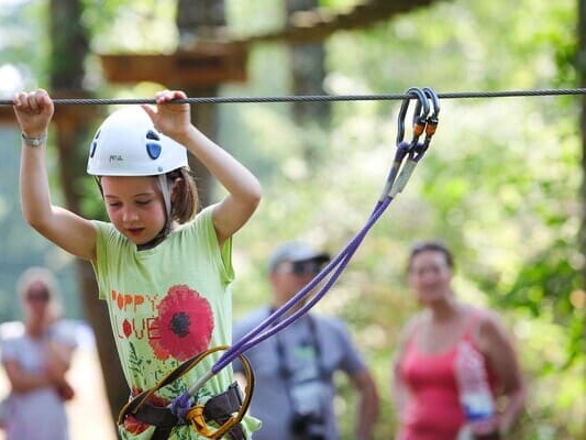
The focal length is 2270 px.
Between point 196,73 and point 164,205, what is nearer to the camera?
point 164,205

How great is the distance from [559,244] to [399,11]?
6.67 ft

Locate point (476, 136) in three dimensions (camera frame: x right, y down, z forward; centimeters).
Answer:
(155, -70, 1916)

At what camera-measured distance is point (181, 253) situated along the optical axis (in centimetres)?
624

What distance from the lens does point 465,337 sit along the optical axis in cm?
1065

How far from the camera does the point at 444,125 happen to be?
20796 millimetres

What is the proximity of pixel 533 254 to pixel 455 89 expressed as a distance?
554 inches

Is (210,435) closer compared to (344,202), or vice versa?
(210,435)

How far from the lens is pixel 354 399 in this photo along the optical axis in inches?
807

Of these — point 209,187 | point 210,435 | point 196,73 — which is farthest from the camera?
point 209,187

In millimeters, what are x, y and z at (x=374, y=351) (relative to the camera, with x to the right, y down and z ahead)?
(757, 1222, 21079)

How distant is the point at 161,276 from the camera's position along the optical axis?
620 centimetres

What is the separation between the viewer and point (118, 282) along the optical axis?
629cm

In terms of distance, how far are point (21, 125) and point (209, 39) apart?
1110 cm

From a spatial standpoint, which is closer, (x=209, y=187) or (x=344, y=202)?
(x=209, y=187)

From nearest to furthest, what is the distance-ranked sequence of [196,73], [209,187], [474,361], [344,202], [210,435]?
1. [210,435]
2. [474,361]
3. [196,73]
4. [209,187]
5. [344,202]

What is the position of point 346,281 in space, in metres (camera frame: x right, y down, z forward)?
(0.50, 0.57, 21.24)

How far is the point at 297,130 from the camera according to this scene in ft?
89.6

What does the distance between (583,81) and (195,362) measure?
634 cm

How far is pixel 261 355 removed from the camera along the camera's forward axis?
10.6 m

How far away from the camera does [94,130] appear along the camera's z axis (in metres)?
18.5

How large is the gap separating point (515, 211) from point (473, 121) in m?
4.54

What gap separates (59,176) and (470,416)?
8439 mm
